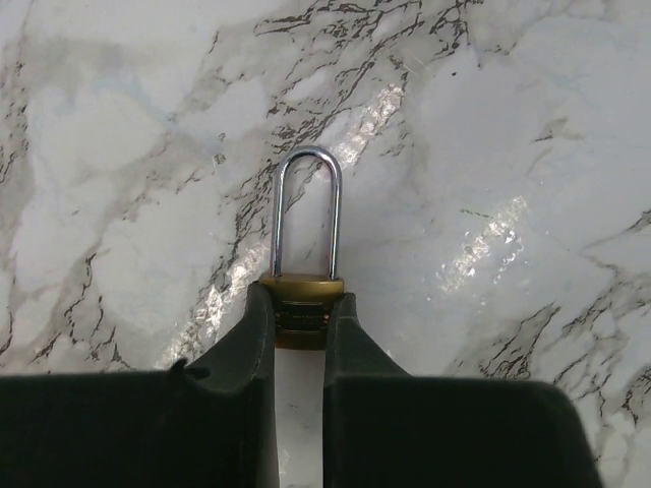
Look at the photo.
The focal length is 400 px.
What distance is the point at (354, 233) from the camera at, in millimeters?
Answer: About 152 millimeters
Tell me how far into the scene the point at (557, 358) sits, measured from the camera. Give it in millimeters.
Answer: About 157 millimeters
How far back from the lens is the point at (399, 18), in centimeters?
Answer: About 14.4 centimeters
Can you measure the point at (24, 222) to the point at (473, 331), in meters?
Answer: About 0.180 meters
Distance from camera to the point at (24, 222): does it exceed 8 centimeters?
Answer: Yes
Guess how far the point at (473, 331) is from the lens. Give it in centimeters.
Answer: About 15.6 centimeters
